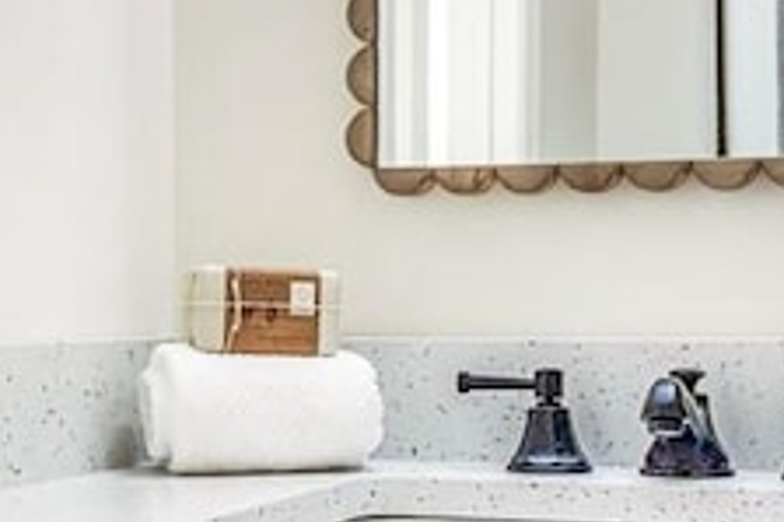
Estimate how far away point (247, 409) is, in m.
1.516
